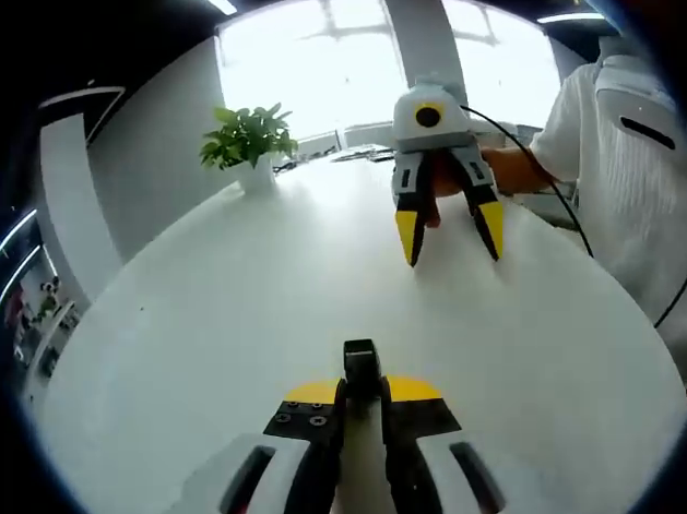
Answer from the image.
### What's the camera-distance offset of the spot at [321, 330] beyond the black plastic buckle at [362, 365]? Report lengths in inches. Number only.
1.9

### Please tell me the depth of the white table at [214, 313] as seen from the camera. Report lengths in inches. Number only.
8.6

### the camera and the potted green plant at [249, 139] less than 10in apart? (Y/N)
N

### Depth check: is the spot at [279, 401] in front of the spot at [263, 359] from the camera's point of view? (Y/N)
Y

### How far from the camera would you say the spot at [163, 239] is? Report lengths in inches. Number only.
25.8

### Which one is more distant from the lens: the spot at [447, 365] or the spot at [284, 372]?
spot at [284, 372]

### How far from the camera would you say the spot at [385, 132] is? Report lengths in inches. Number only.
80.4

